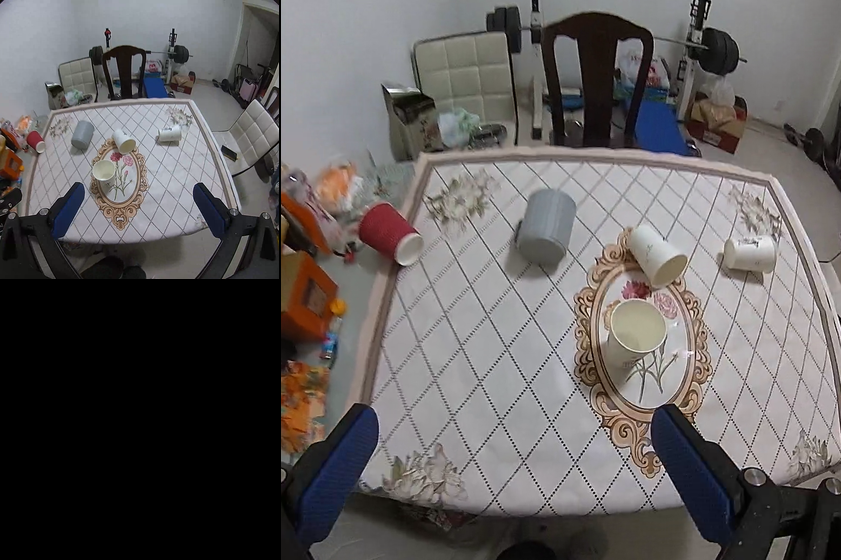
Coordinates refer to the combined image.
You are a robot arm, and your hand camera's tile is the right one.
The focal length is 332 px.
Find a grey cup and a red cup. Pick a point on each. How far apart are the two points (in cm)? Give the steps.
Grey cup: at (546, 230), depth ≈ 47.9 cm
Red cup: at (390, 234), depth ≈ 52.1 cm
Offset in the image plane ≈ 25.5 cm
Depth offset = 52.1 - 47.9 = 4.2 cm
Straight-line distance = sqrt(offset in the image plane^2 + depth offset^2) = sqrt(25.5^2 + 4.2^2) = 25.8 cm
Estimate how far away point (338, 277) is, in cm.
57.6
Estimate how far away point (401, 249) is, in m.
0.522
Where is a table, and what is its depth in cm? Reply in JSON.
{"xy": [488, 472], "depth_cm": 40.1}
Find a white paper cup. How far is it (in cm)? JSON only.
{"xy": [634, 331], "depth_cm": 39.4}
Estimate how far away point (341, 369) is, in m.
0.491
